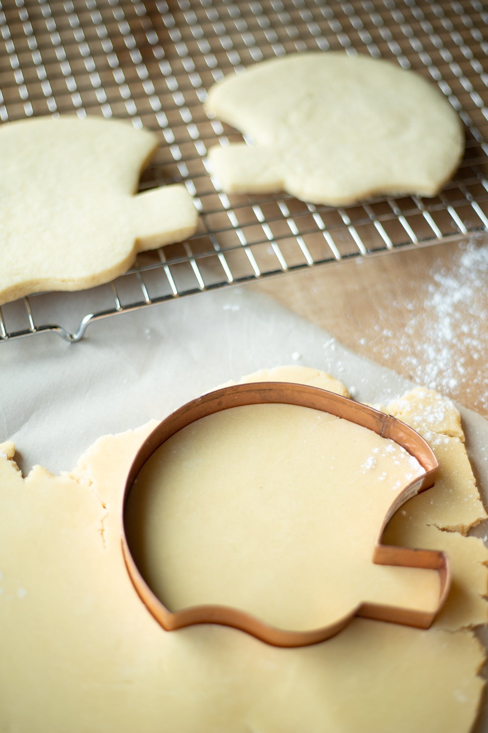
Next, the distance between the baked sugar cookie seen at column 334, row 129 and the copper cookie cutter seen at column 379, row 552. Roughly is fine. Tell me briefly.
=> Close to 18 cm.
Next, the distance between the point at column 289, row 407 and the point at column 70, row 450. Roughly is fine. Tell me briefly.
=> Close to 7 cm.
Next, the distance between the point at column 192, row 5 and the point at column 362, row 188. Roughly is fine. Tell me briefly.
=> Close to 15 cm.
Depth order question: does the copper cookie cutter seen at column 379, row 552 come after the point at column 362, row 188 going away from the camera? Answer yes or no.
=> No
